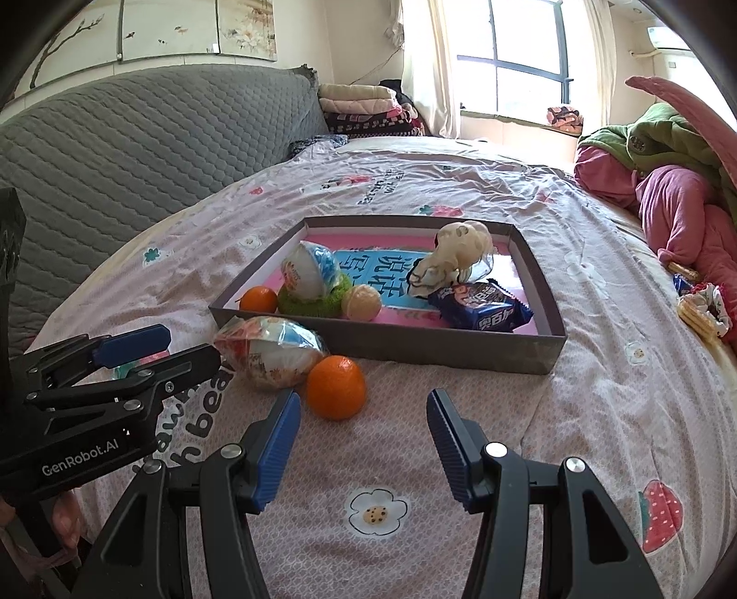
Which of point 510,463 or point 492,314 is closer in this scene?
point 510,463

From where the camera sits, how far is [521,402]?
16.7 centimetres

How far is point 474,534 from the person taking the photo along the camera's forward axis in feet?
0.364

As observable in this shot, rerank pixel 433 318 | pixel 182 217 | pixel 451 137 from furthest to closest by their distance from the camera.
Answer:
1. pixel 451 137
2. pixel 182 217
3. pixel 433 318

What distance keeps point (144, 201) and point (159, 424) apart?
0.724 meters

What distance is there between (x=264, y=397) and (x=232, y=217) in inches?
17.73

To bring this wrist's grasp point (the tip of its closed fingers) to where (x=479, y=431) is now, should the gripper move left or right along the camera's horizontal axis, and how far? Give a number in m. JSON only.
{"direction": "right", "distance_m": 0.037}

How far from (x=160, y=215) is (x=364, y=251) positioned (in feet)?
2.239

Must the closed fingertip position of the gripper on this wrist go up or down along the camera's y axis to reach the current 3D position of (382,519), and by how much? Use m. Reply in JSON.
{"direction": "down", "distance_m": 0.071}

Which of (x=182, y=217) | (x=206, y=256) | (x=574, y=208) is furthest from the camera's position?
(x=182, y=217)

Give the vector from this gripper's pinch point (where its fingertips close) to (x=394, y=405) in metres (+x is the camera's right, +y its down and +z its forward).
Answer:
(0.018, 0.018, 0.051)

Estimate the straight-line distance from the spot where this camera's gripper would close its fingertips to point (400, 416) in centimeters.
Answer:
5.3

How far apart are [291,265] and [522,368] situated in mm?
195

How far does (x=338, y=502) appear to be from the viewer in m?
0.138

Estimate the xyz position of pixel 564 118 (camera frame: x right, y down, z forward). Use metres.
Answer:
(1.906, -1.957, 1.652)

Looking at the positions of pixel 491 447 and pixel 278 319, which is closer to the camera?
pixel 491 447

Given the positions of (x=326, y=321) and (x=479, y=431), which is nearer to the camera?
(x=479, y=431)

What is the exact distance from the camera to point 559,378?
0.178 metres

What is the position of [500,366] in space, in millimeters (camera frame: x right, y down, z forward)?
(99, 32, 190)

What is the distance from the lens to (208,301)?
12.32 inches

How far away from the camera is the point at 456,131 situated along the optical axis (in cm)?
204.6

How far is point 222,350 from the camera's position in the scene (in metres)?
0.182

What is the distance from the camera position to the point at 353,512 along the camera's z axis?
5.21 inches

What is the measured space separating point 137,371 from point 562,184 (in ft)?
2.854

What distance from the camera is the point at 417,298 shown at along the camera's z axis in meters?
0.263

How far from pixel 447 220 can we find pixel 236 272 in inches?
11.45

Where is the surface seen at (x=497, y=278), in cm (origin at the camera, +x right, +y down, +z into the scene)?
(14.1, -4.7, 27.8)
